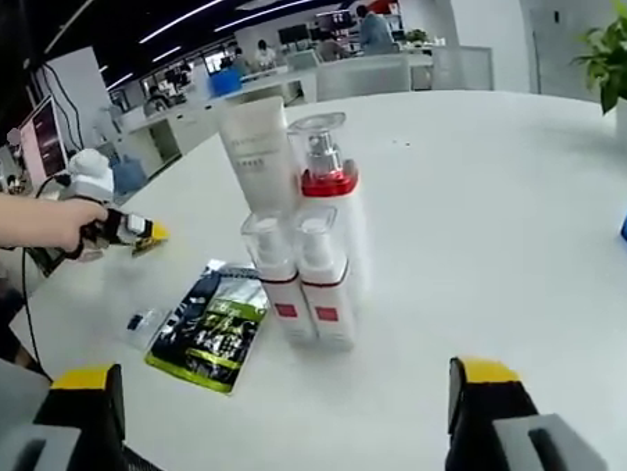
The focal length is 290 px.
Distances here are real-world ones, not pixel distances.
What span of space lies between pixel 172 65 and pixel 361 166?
5665mm

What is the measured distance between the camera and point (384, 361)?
20.9cm

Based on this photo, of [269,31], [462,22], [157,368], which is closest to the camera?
[157,368]

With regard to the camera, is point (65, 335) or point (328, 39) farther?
point (328, 39)

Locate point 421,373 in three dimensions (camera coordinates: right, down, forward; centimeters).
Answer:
(8.3, 10.3, 19.3)

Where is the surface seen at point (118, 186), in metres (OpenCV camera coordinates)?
(-2.347, -0.599, 2.940)

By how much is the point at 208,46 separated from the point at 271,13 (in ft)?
4.537

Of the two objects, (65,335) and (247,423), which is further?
(65,335)

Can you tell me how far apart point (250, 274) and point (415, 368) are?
0.206 m

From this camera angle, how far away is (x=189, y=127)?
2672 mm

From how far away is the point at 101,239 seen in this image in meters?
0.337

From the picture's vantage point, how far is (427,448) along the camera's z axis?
14.5cm

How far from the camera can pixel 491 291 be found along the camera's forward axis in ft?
0.767

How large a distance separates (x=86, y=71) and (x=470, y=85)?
4.789 m

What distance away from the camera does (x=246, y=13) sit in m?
4.272

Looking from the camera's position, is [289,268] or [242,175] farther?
[242,175]

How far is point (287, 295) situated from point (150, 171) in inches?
148.01

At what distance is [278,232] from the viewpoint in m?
0.179

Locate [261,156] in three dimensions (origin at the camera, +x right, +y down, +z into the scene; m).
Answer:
(-0.037, -0.057, 0.203)

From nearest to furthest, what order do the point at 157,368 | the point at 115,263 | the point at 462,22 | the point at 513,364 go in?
the point at 513,364
the point at 157,368
the point at 115,263
the point at 462,22

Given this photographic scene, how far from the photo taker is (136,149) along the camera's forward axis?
3.077 m

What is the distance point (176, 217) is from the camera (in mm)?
504

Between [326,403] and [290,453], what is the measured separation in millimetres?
47
